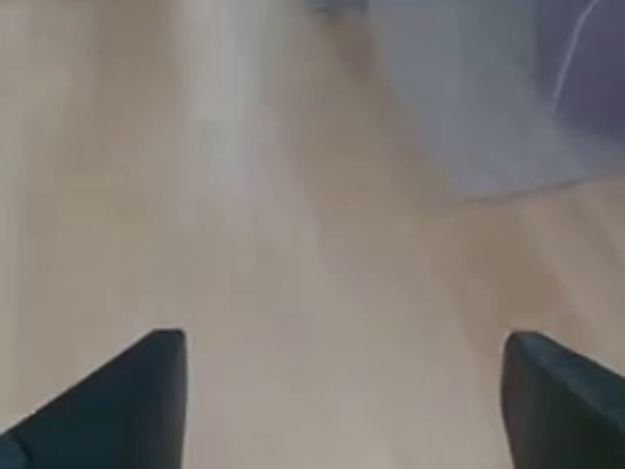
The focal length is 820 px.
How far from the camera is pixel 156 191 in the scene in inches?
16.20

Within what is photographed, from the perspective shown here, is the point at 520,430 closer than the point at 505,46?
Yes

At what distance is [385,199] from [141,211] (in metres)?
0.12

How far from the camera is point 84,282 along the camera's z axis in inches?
14.49

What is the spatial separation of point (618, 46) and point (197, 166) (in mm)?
208

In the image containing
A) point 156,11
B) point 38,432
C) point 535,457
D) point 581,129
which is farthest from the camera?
point 156,11

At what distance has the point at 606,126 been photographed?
0.38m

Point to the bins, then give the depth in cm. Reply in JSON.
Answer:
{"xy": [503, 56], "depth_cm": 33.6}

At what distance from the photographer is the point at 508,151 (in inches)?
14.98

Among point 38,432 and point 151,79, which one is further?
point 151,79

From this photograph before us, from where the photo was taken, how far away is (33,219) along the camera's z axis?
15.76 inches

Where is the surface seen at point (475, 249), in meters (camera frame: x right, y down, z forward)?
(0.074, 0.007, 0.376)

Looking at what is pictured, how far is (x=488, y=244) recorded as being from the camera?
37.7 cm

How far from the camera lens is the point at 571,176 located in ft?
1.31

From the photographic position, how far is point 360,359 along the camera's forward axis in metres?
0.33

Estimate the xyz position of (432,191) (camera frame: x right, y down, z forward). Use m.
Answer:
(0.058, -0.021, 0.404)

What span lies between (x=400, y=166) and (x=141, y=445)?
35.0 centimetres

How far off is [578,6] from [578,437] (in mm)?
271
